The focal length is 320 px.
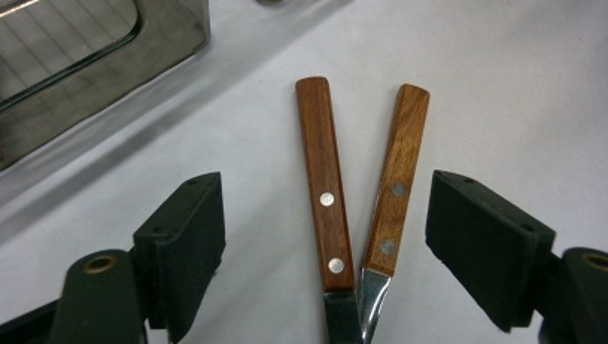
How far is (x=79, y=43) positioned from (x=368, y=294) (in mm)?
167

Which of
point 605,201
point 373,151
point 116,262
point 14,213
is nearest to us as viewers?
point 116,262

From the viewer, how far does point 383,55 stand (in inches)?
7.22

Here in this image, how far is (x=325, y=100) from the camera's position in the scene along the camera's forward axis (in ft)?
0.50

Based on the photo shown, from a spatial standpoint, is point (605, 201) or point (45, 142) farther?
point (605, 201)

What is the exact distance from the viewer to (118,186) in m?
0.13

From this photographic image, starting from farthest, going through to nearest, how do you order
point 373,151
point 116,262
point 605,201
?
point 605,201 > point 373,151 > point 116,262

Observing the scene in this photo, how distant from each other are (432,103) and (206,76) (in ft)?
0.40

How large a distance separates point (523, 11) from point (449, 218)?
21.2 centimetres

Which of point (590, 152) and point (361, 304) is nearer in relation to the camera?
point (361, 304)

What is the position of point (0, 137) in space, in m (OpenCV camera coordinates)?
(-0.105, -0.012, 0.110)

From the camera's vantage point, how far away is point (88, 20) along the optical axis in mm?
147

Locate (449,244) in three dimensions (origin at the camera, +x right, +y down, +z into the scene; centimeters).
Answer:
(4.0, 2.0, 9.0)

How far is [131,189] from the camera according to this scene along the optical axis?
0.13 metres

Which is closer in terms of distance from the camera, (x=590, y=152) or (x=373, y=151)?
(x=373, y=151)

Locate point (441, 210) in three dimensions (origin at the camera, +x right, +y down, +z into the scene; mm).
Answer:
(39, 11, 92)

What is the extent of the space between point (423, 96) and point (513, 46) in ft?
0.31

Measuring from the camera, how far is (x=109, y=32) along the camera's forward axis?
14.7 cm

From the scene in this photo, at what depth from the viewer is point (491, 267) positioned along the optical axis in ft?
0.25

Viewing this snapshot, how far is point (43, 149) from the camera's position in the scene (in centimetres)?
13.0

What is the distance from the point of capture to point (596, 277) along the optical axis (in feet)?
0.19

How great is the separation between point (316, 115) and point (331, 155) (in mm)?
21

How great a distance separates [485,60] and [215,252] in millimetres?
197
